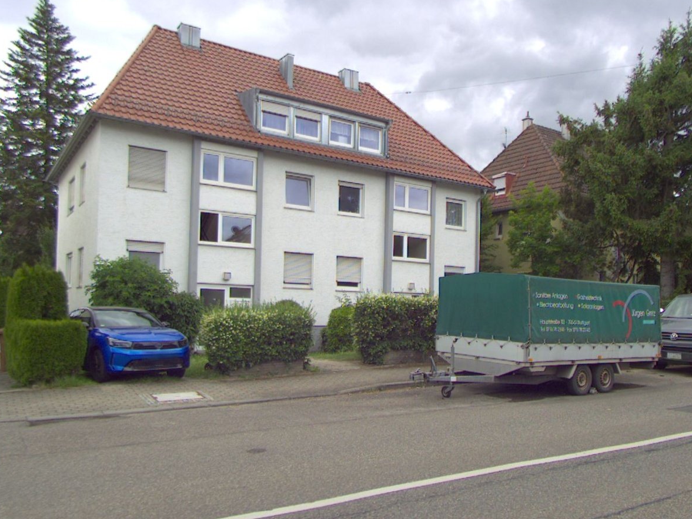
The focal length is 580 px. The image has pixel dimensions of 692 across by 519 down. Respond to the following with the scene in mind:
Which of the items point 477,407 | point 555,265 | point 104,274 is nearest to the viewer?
point 477,407

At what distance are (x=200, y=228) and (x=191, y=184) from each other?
4.60 metres

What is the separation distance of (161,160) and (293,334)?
360 inches

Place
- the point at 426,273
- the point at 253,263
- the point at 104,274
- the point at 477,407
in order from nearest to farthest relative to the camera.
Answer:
the point at 477,407
the point at 104,274
the point at 253,263
the point at 426,273

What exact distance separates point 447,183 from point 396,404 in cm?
1698

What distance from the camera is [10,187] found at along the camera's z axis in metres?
41.4

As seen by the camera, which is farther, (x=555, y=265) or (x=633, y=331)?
(x=555, y=265)

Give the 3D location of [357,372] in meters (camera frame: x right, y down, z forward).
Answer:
(0.24, 2.28, 12.07)

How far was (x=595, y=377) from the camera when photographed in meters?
11.0

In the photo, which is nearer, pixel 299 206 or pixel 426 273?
pixel 299 206

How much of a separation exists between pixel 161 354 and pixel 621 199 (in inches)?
804

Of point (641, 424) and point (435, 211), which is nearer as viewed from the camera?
point (641, 424)

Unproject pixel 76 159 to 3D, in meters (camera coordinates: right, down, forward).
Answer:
(-9.56, -3.40, 20.41)

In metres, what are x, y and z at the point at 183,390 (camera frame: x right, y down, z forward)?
(-2.83, 2.18, 9.85)

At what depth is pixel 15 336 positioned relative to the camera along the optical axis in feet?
31.6

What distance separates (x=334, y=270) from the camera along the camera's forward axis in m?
21.7

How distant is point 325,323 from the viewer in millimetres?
19559

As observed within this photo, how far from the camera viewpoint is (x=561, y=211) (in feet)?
92.6

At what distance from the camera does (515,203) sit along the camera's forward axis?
2985 cm

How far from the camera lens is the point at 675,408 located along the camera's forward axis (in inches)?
345

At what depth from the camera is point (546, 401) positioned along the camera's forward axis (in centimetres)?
954

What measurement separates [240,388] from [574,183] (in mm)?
22654

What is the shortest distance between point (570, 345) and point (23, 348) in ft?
31.1
